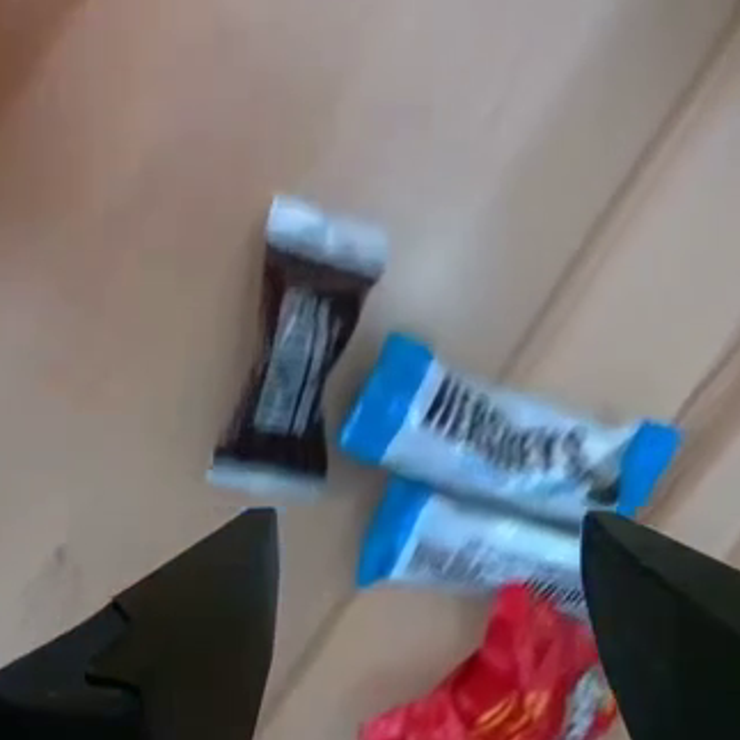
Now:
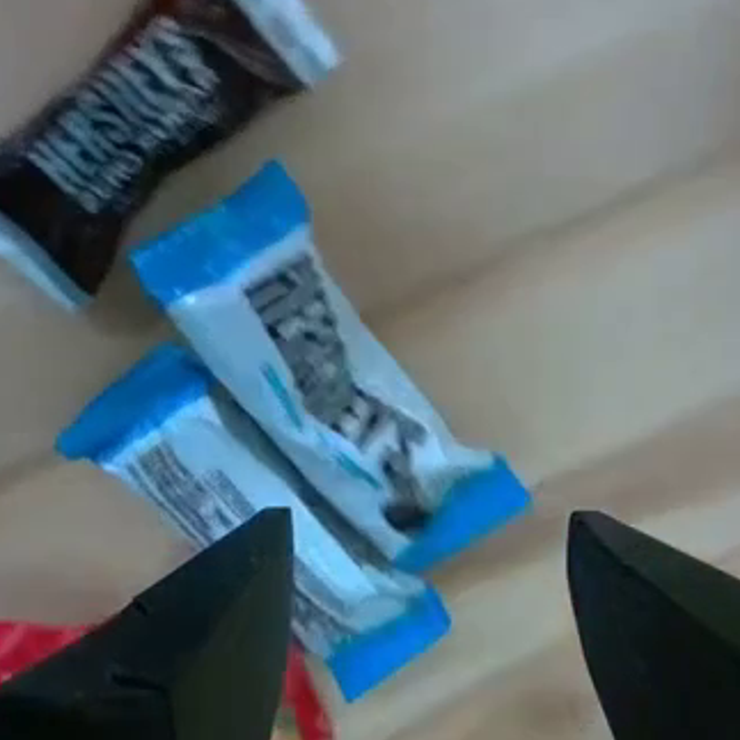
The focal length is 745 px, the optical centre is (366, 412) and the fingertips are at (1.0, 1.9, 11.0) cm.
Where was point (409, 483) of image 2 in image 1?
[591, 474]
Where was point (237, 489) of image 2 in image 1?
[485, 543]
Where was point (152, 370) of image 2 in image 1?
[390, 502]
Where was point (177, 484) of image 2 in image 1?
[444, 563]
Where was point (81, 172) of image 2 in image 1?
[285, 418]
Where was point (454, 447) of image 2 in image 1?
[611, 433]
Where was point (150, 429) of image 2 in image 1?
[407, 538]
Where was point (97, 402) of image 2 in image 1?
[367, 541]
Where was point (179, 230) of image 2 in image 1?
[356, 407]
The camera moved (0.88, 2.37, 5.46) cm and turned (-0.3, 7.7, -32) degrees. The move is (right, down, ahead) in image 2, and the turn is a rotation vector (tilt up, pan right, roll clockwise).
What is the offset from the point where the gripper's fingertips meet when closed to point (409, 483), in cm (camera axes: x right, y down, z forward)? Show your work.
In image 1: (591, 474)
Lens distortion: small
Corrected for the turn = (591, 474) rotated by (0.3, -7.7, 32) degrees = (427, 549)
Shift in y = 549 - 483 = 66 px
Pixels from centre = 549 - 412 = 137 px
Depth = (focal length × move down - pixels from centre × move ahead) / shift = (745 × 2.37 - 137 × 5.46) / 66 = (1765.65 - 748.02) / 66 = 1017.63 / 66 = 15.4 cm
Right of the camera = (x - centre x) × depth / focal length = (409 - 366) × 15.4 / 745 = 0.9 cm
Down from the camera = (y - centre y) × depth / focal length = (483 - 412) × 15.4 / 745 = 1.5 cm
Offset = (right, down, depth) - fingertips = (0.9, 1.5, 15.4) - (1.0, 1.9, 11.0) = (-0.1, -0.4, 4.4) cm
Is that point where the fingertips would close? no
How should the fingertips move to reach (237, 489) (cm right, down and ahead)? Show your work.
In image 1: (485, 543)
Lens distortion: small
Corrected for the turn = (485, 543) rotated by (0.3, -7.7, 32) degrees = (303, 554)
Shift in x = 303 - 237 = 66 px
Pixels from centre = 303 - 366 = -63 px
Depth = (focal length × move right - pixels from centre × move ahead) / shift = (745 × 0.88 - (-63) × 5.46) / 66 = (655.6 - (-343.98)) / 66 = 999.58 / 66 = 15.1 cm
Right of the camera = (x - centre x) × depth / focal length = (237 - 366) × 15.1 / 745 = -2.6 cm
Down from the camera = (y - centre y) × depth / focal length = (489 - 412) × 15.1 / 745 = 1.6 cm
Offset = (right, down, depth) - fingertips = (-2.6, 1.6, 15.1) - (1.0, 1.9, 11.0) = (-3.6, -0.3, 4.1) cm
Is that point where the fingertips would close? no
